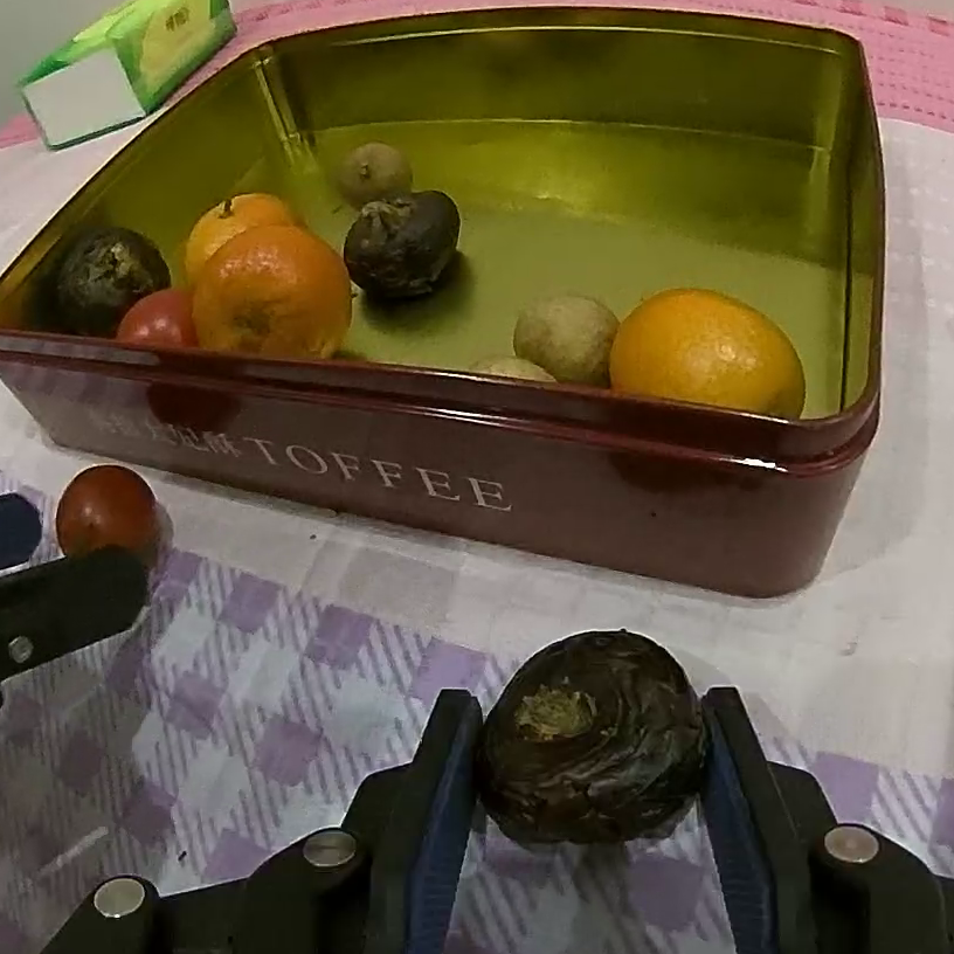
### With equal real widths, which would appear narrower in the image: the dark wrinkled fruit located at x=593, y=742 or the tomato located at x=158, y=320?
the tomato

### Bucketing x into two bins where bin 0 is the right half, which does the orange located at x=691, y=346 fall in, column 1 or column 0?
column 0

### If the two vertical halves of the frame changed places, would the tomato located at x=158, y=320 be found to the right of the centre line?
yes

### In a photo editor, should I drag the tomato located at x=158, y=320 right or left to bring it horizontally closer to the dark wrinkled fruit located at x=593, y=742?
right

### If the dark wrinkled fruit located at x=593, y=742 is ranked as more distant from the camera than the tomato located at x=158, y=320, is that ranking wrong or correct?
wrong

